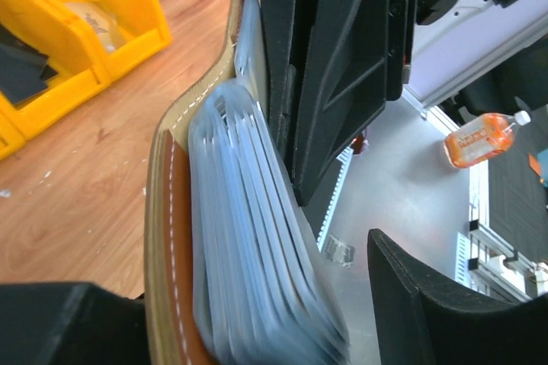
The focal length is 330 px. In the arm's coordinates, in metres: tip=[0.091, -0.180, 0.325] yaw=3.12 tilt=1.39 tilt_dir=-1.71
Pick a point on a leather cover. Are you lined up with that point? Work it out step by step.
Leather cover: at (176, 347)
Going straight down, the gripper lands at: (173, 301)
Offset right in the image ≈ -0.063 m
Offset up in the image ≈ -0.052 m
Image right, in the arm's axes = (cos(yaw), sin(yaw)) = (cos(3.12), sin(3.12)) = (-1.000, 0.022)
Image up, in the arm's axes = (-sin(yaw), cos(yaw)) = (-0.022, -1.000)
Move = offset right · image right + offset up · image up = -0.063 · (-1.000, 0.022) + (-0.052) · (-0.022, -1.000) = (0.064, 0.051) m
Goal = tip + move = (0.091, -0.180) + (0.064, 0.051) = (0.155, -0.129) m
Length of the move = √(0.064² + 0.051²) = 0.082 m
Lined up (within 0.02 m)? 0.082 ≥ 0.02, so no
